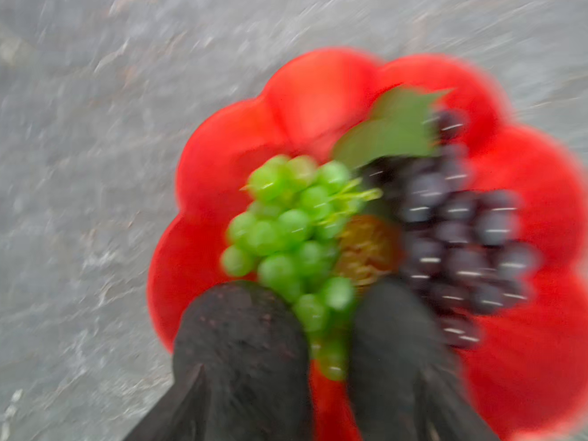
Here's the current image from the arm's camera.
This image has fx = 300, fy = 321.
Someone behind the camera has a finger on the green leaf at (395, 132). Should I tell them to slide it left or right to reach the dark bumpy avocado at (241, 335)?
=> left
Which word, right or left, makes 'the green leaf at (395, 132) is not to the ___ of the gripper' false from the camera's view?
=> right
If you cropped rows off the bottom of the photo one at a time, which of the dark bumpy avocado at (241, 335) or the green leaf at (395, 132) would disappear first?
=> the dark bumpy avocado
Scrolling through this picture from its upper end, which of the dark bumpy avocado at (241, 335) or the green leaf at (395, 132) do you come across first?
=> the green leaf
